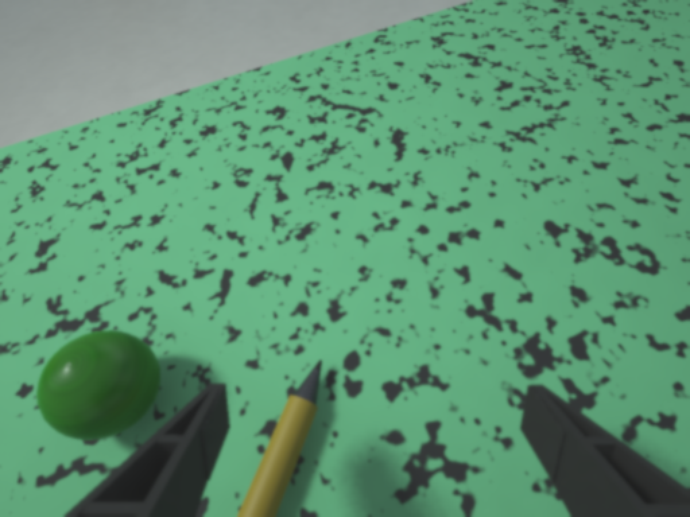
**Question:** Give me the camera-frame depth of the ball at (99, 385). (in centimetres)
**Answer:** 13.0 centimetres

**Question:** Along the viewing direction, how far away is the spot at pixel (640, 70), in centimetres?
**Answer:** 26.4 centimetres

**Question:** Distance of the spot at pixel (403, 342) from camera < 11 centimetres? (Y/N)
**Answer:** N

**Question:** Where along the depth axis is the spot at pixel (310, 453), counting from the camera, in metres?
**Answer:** 0.145 metres

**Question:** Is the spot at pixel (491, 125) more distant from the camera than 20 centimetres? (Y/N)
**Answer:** Y

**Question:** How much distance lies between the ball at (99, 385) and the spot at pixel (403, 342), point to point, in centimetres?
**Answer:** 11.5 centimetres

